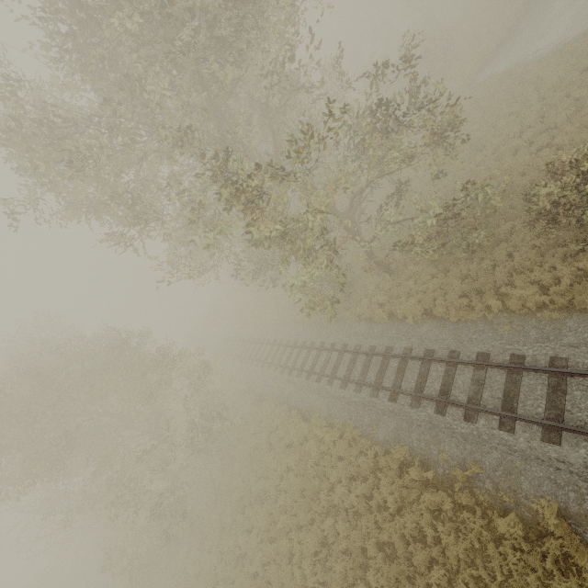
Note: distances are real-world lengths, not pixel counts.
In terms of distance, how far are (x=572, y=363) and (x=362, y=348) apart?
8273 millimetres

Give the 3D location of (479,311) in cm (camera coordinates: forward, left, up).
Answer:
(1192, -751, -73)

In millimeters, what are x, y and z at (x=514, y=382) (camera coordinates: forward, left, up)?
(9188, -6876, -2771)

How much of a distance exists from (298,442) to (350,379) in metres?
4.67

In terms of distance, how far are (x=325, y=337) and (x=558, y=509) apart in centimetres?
1244

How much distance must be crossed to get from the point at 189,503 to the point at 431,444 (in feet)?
60.8

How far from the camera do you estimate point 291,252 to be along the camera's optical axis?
9766 mm

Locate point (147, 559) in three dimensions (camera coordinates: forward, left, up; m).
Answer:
(18.78, 9.36, -16.99)

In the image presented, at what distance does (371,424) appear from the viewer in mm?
12594

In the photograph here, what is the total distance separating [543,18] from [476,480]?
3083 cm

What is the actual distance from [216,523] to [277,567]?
594 cm

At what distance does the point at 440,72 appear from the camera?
1153 inches

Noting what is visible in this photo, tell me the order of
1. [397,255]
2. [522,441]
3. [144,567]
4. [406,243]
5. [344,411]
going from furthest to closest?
1. [144,567]
2. [397,255]
3. [344,411]
4. [406,243]
5. [522,441]

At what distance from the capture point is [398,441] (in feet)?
37.1

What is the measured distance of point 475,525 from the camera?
8.35m

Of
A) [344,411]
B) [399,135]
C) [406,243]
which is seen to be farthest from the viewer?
[344,411]

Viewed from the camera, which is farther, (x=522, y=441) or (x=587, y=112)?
(x=587, y=112)

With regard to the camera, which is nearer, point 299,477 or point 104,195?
point 104,195

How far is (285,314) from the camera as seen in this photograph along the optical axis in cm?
2562

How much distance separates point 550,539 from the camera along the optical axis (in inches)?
285

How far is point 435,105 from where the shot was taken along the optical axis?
10.5 metres

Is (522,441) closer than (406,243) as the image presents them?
Yes

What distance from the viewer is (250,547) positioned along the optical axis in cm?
1432
